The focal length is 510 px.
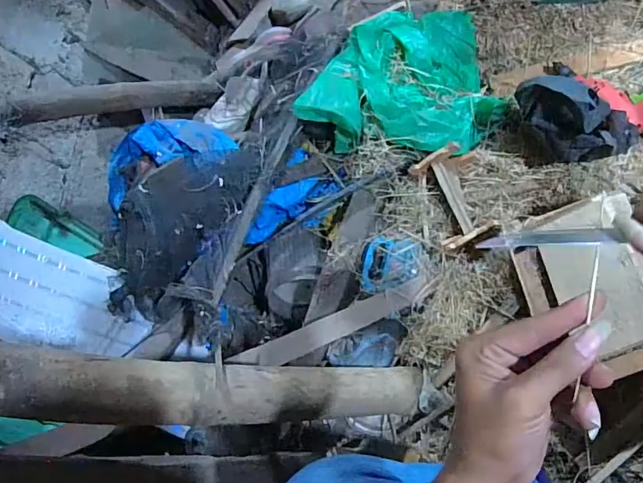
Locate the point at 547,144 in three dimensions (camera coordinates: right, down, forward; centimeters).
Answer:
(35.4, -16.1, 74.4)

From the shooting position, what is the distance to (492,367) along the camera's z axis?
278mm

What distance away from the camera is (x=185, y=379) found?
1.953 feet

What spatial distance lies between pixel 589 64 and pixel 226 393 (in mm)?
862

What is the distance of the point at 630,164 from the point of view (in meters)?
0.77

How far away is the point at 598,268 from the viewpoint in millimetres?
559

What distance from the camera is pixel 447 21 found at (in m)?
0.92

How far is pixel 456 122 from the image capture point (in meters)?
0.86

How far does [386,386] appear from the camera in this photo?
2.632 ft

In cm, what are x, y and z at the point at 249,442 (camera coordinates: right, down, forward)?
(-17.0, 40.6, 99.6)

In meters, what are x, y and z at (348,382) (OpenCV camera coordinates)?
(0.036, 0.216, 0.765)

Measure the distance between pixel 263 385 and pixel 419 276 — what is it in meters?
0.36

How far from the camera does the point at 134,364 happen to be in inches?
21.95

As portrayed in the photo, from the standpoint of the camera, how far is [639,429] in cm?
65.6
